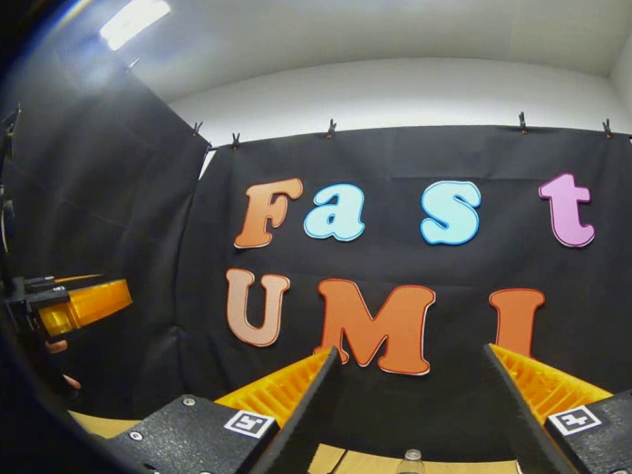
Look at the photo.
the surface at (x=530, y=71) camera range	166.9 cm.
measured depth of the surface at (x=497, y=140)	85.5 cm.
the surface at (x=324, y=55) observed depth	230.7 cm.
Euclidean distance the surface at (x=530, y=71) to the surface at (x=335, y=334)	285.2 cm.
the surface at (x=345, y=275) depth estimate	88.0 cm.
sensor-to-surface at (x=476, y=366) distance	69.4 cm.
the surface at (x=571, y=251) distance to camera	63.3 cm.
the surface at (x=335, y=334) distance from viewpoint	85.1 cm.
